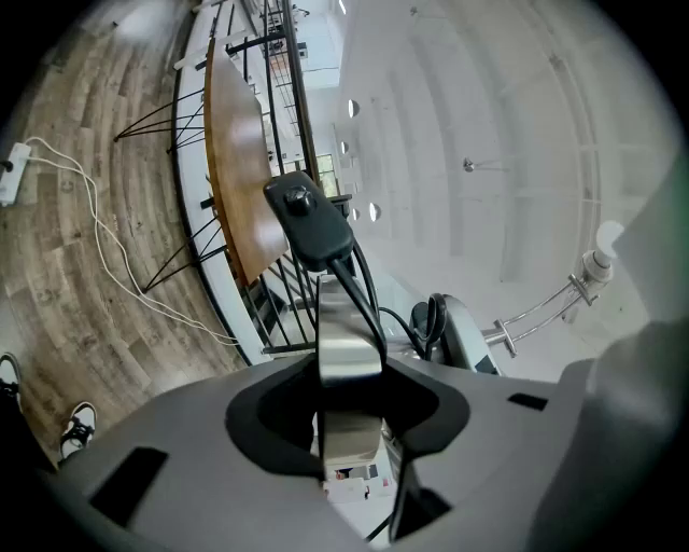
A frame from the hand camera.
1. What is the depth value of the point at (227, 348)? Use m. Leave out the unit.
1.1
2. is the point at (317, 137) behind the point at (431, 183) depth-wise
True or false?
true
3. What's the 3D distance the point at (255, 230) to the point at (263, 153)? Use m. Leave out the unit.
0.5
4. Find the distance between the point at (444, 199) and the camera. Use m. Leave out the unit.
3.1
